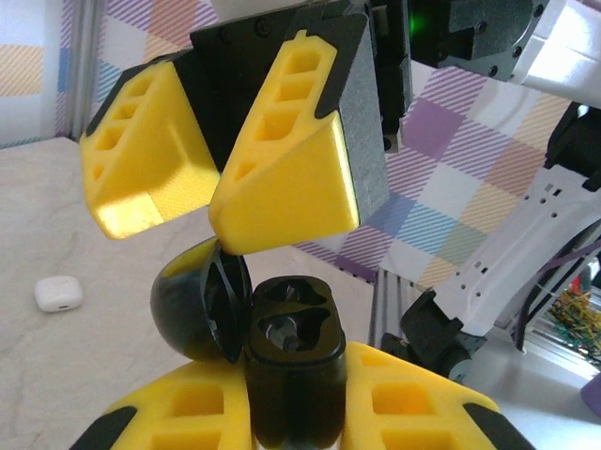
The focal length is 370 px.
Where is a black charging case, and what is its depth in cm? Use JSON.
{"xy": [293, 361], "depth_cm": 6.3}
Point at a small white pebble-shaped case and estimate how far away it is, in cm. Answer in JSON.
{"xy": [58, 293], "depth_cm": 40.7}
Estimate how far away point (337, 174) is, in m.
0.09
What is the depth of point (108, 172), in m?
0.10
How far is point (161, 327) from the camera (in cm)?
7.0
